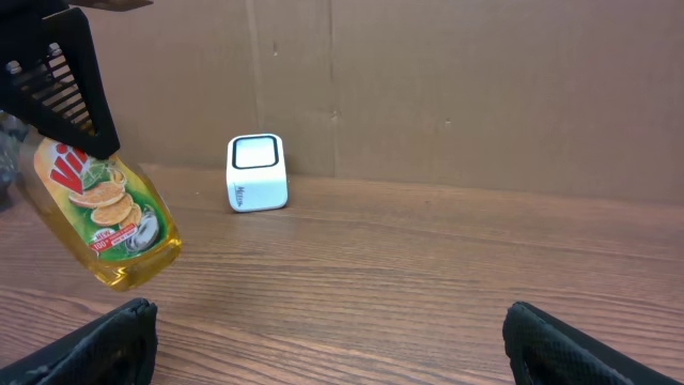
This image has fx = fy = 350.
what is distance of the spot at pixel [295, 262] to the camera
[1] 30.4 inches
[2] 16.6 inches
[2] 16.6 inches
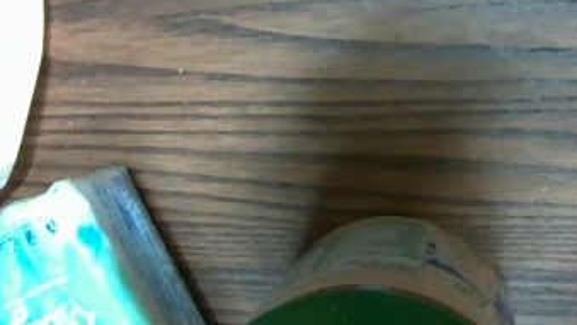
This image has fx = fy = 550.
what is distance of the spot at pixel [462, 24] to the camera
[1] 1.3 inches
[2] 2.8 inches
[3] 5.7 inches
[3] 5.7 inches
